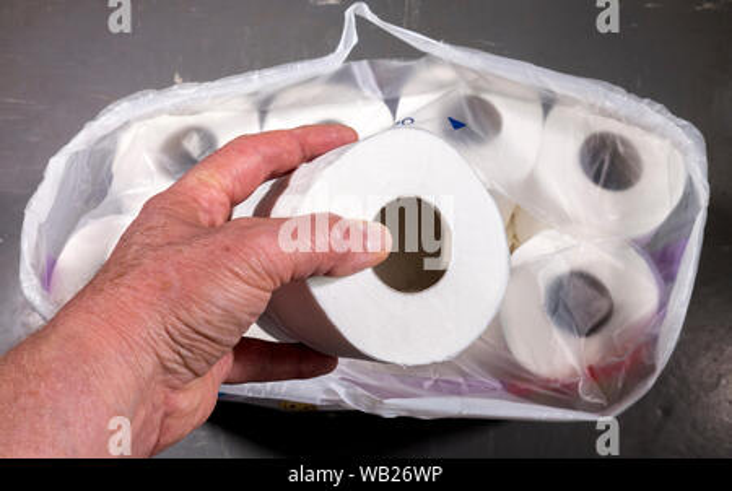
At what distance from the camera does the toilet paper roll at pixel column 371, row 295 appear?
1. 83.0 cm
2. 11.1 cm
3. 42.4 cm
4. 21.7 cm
3

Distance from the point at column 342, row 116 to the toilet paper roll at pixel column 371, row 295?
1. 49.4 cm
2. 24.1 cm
2

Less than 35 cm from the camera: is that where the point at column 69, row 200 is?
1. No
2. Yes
1

